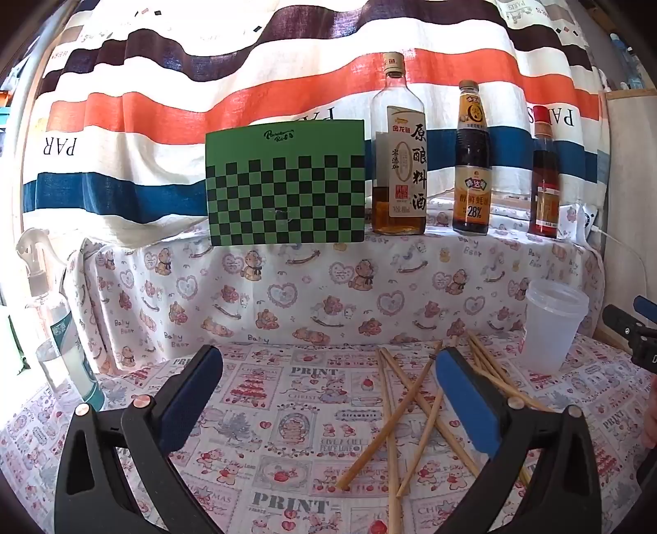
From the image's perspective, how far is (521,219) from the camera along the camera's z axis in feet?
1.285

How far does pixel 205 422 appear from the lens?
0.622 feet

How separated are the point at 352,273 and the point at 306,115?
255mm

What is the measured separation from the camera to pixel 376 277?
298mm

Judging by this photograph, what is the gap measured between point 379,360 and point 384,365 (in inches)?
0.45

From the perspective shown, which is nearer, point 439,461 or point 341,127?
point 439,461

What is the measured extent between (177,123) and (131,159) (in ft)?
0.284

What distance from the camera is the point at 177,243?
295 mm

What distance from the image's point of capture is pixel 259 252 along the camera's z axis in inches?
11.45

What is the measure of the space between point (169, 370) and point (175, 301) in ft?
0.316

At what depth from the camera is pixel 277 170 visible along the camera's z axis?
240mm

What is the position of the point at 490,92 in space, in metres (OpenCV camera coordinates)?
(0.250, -0.280, 0.248)

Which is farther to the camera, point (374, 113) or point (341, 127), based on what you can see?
point (374, 113)

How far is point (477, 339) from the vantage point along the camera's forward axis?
0.303 metres

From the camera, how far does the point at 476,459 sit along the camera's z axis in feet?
0.458

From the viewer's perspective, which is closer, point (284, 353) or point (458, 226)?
point (284, 353)

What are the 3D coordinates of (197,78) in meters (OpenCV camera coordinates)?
(-0.213, -0.322, 0.277)

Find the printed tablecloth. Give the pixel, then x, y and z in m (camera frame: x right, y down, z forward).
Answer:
(288,431), at (-0.035, 0.140, 0.191)
